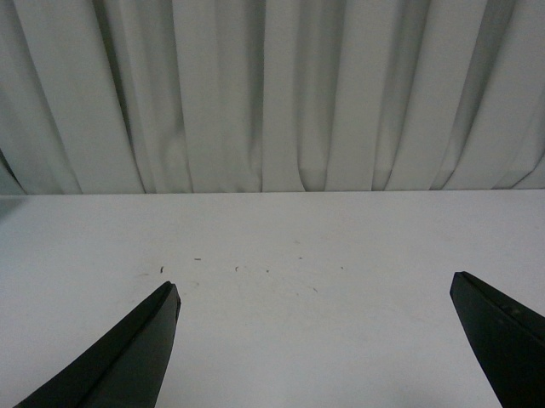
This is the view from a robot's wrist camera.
[request] From the camera, how far is point (x=337, y=154)? A rough figure will do.
[reply] That's 578 mm.
[request] Depth of point (x=222, y=120) from the viewer? A rough figure will do.
[reply] The depth is 559 mm.
[request] Say whether point (x=424, y=48) is located less than 250 mm from the camera that shot this.
[reply] No.
[request] Need depth of point (x=282, y=246) from the camera. A rough figure will do.
[reply] I'd estimate 544 mm.
[request] Depth estimate for point (x=190, y=129), please. A rough figure will do.
[reply] Maybe 560 mm.
[request] depth of point (x=461, y=155)
A rough figure will do.
[reply] Point (x=461, y=155) sits about 601 mm away.
[request] Find the depth of point (x=509, y=358). A rough figure will do.
[reply] I'd estimate 77 mm.
